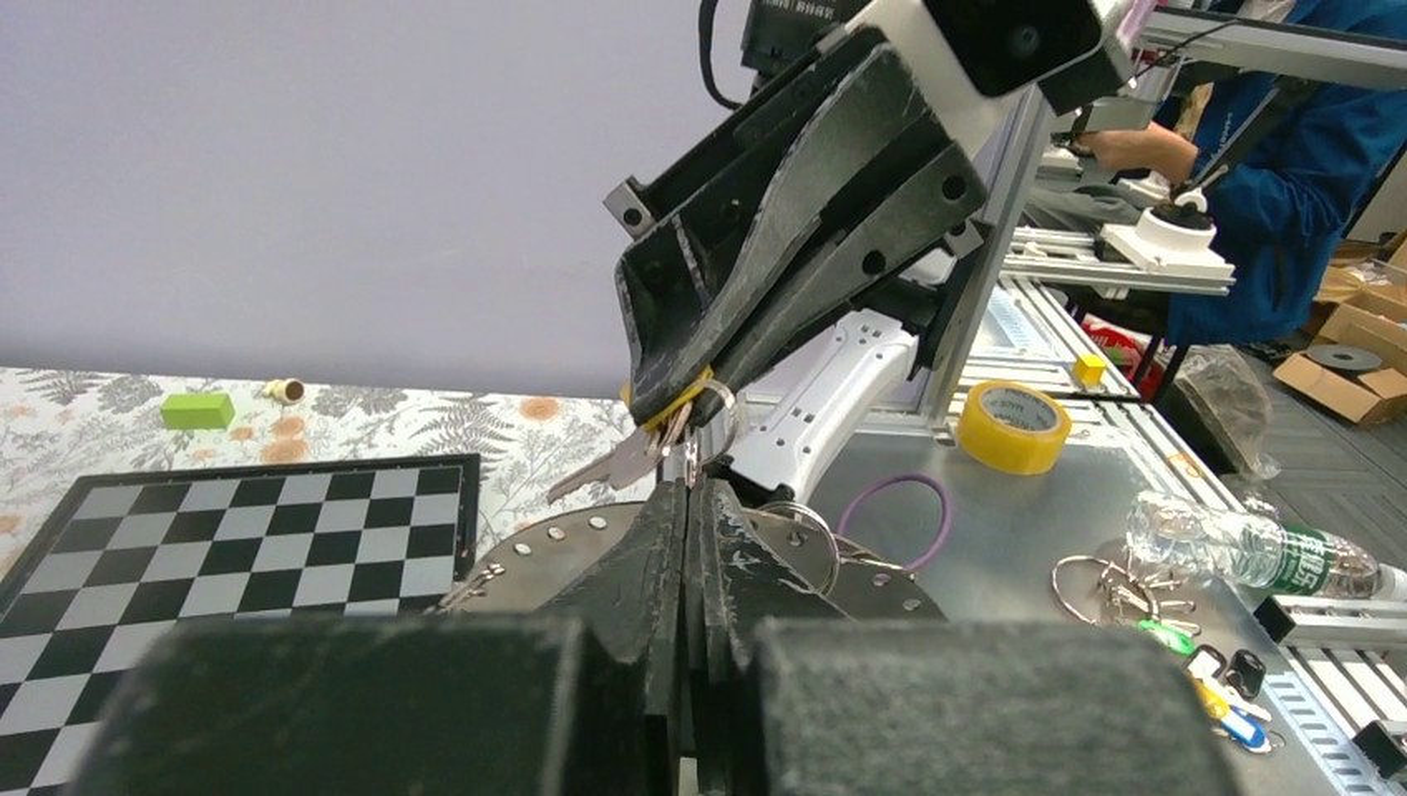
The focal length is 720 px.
[request] If you cut the photo vertically between the yellow tag at (696, 388) and the tape roll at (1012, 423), would the tape roll be on the left-hand piece?
[reply] no
[request] Sweeping your gaze up the frame from its lower edge, which would you notice first, the bottle at (1263, 554) or the tape roll?
[reply] the bottle
[request] Using only one horizontal arrow key, which one, right or left, walks a crosshair from the yellow tag at (696, 388) onto the tape roll?
[reply] right
[request] If the image is turned a quarter turn clockwise, does the lime-green block at (193, 410) end up lower or higher than the bottle at (1263, 554)?
[reply] higher
[request] With two side-by-side cameras at this spot, which would have the smaller pixel offset between views: the bottle at (1263, 554) or the yellow tag at (696, 388)?
[reply] the bottle
